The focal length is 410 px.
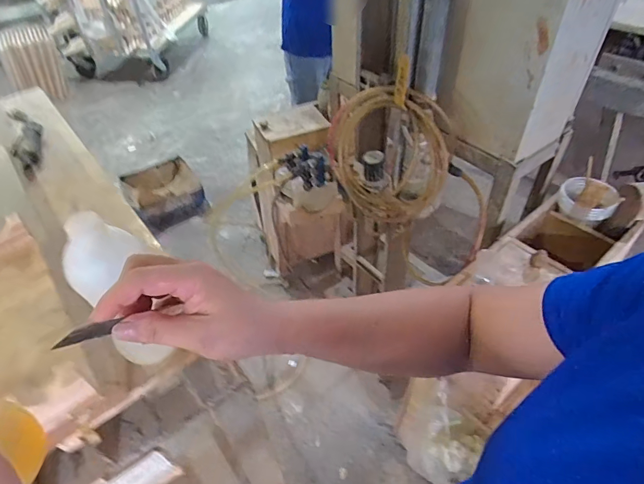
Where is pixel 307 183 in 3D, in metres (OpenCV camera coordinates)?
(-0.040, -0.157, 1.109)

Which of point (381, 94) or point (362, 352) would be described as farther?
point (381, 94)

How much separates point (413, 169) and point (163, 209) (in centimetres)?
150.2

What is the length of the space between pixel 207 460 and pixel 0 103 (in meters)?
1.203

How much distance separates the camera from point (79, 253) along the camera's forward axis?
0.435m

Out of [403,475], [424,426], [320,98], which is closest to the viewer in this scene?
[424,426]

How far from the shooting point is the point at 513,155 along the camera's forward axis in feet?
2.741

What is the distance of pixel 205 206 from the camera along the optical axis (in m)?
2.168

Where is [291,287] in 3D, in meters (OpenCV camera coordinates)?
(-0.130, 0.195, 1.767)

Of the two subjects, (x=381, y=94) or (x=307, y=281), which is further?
(x=307, y=281)

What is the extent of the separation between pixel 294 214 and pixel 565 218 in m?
0.750

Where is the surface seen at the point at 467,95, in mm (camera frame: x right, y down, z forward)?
(295, -298, 837)

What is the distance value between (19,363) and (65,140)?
24.65 inches

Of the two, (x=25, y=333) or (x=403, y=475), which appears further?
(x=403, y=475)

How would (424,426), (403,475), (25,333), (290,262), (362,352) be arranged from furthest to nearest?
(290,262), (403,475), (424,426), (25,333), (362,352)

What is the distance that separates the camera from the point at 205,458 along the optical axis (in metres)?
1.296

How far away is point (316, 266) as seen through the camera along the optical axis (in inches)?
69.52

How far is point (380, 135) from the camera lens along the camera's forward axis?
3.957 ft

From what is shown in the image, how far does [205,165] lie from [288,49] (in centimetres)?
109.9

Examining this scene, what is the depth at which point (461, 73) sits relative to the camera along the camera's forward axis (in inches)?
32.91

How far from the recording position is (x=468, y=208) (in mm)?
1986

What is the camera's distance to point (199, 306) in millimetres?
287

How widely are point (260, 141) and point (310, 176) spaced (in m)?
0.397
